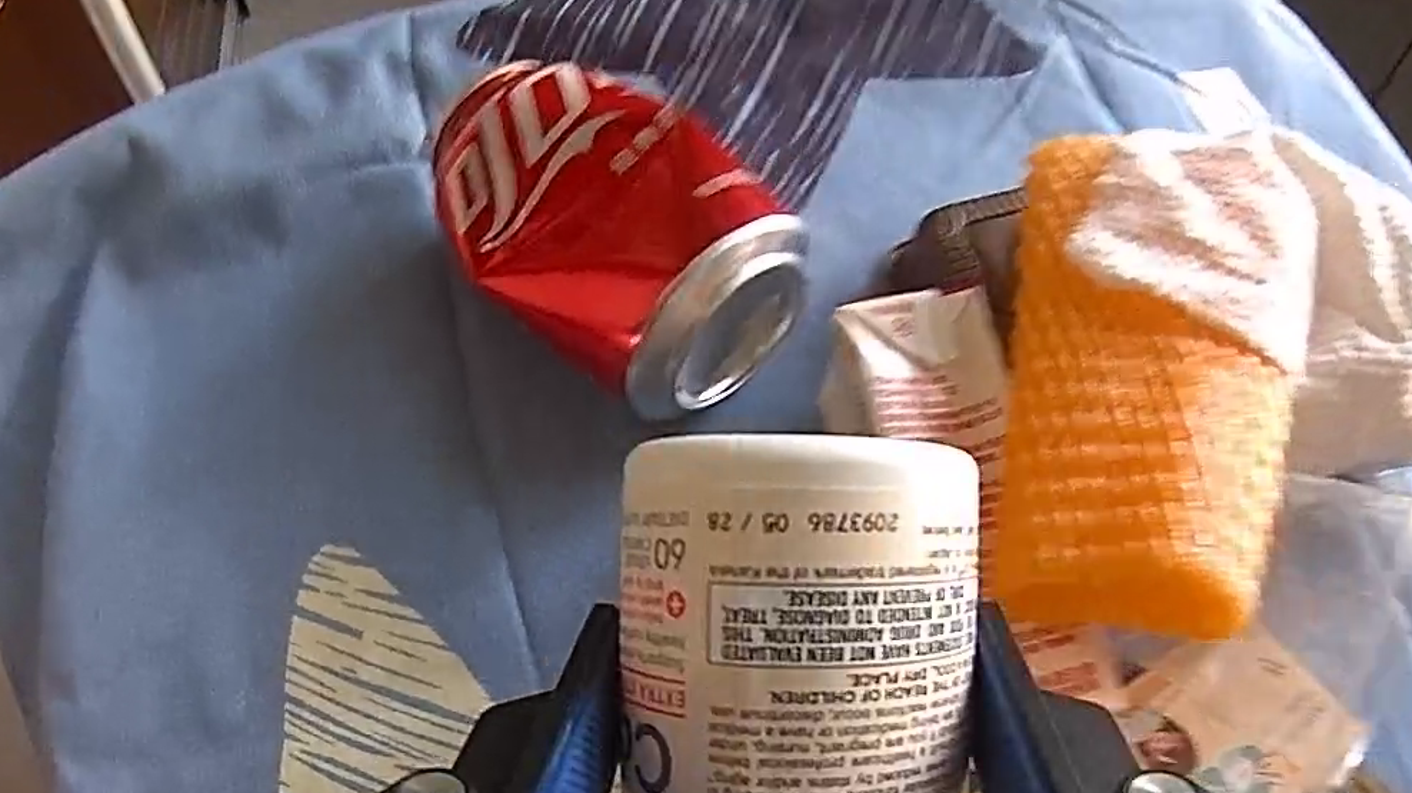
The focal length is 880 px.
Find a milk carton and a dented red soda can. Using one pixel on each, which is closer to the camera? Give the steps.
Milk carton: at (921, 377), depth: about 20.8 cm
Dented red soda can: at (609, 237), depth: about 23.2 cm
Compare the depths: 20.8 < 23.2
Answer: milk carton
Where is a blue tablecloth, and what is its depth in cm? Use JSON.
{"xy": [199, 360], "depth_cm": 24.7}
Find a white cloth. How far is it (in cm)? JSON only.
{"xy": [1374, 280], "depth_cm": 19.6}
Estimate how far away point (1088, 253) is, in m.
0.195
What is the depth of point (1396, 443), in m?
0.201
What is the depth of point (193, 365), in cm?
24.6
